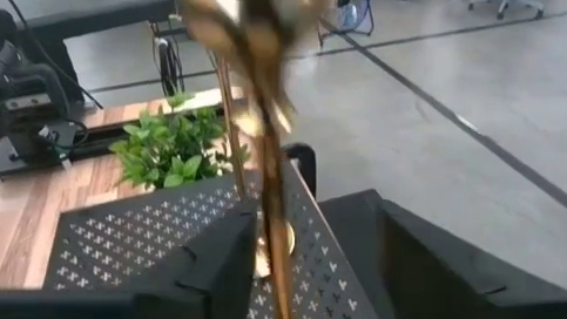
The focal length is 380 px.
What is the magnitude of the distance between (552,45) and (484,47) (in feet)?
1.753

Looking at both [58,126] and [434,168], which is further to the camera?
[434,168]

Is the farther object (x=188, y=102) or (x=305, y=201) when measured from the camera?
(x=188, y=102)

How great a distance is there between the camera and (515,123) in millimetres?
2164

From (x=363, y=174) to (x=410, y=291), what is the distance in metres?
1.844

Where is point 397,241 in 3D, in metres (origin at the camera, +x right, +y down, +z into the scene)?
(0.026, 0.019, 0.088)

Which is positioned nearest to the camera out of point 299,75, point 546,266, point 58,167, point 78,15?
point 58,167

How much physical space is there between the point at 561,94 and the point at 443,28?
4.427 ft

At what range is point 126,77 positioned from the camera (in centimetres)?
290.5

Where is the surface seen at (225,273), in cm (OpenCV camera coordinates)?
(-1.1, 2.1, 7.0)

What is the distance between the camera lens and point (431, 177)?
1846mm

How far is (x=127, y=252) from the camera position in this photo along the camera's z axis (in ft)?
0.952

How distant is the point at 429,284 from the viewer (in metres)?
0.074

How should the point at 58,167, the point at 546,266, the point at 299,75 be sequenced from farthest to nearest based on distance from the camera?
the point at 299,75 → the point at 546,266 → the point at 58,167

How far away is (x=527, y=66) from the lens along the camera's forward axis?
274.3 centimetres

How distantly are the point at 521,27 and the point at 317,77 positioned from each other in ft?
6.728

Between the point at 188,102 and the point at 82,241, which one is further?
the point at 188,102

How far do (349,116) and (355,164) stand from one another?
0.470 m

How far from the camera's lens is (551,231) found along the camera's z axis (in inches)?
60.71

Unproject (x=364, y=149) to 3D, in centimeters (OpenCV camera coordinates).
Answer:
(43.3, -5.4, 205.0)

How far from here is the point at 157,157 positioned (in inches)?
16.59

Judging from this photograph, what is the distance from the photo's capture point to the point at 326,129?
222.8 cm

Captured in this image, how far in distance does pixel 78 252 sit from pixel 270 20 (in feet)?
0.952
